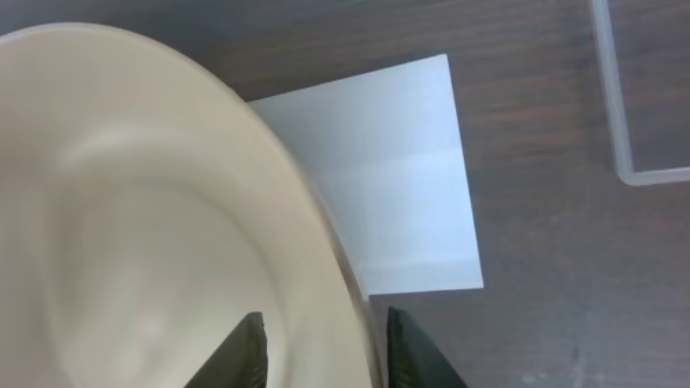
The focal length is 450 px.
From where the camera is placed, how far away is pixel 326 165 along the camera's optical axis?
0.492 ft

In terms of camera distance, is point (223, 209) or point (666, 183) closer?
point (666, 183)

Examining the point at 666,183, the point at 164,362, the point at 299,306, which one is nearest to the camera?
the point at 666,183

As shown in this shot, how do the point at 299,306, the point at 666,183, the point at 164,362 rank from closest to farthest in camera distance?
the point at 666,183, the point at 299,306, the point at 164,362

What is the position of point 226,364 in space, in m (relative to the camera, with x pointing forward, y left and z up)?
(0.072, 0.019, -0.027)

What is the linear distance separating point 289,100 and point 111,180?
0.080m

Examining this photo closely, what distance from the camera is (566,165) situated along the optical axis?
0.131 m

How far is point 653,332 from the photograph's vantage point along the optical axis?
0.127 meters

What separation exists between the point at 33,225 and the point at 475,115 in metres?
0.178

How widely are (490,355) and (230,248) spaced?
0.305 ft

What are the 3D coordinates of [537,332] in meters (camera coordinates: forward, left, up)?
(0.135, -0.056, -0.040)

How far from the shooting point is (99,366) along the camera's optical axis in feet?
0.586

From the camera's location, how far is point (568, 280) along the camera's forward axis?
0.434 feet

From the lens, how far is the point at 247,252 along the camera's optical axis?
0.522 ft

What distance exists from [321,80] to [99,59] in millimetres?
72

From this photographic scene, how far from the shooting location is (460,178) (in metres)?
0.139

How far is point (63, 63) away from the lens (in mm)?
135

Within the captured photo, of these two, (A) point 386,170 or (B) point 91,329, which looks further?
(B) point 91,329

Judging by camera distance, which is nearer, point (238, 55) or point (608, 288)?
point (608, 288)

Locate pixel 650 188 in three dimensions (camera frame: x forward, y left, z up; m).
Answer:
(0.126, -0.083, 0.002)

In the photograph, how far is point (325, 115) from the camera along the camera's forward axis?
15.0 cm

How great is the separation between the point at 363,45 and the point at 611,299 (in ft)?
0.345

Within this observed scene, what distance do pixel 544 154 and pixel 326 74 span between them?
73 millimetres
